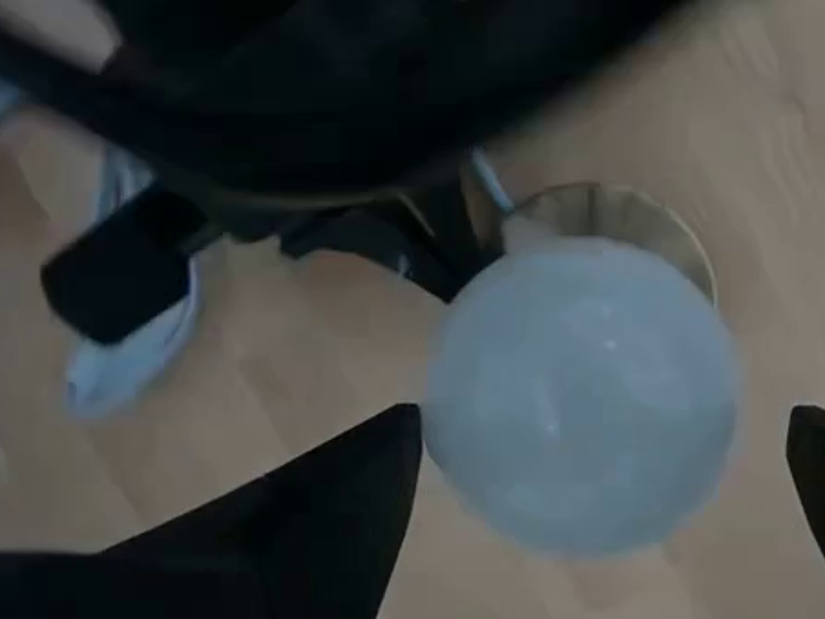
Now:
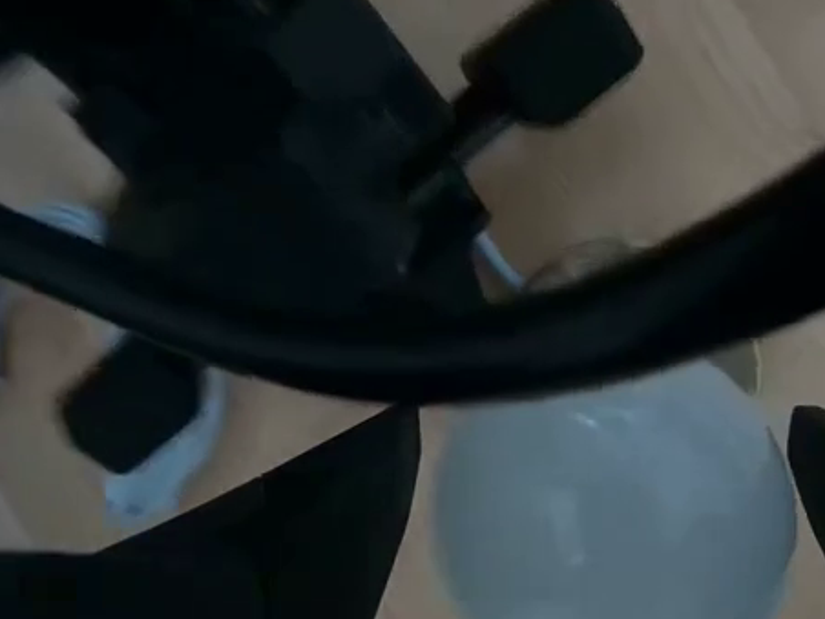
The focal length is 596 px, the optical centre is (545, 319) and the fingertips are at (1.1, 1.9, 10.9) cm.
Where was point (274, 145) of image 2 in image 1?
[280, 13]
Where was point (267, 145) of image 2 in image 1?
[273, 14]
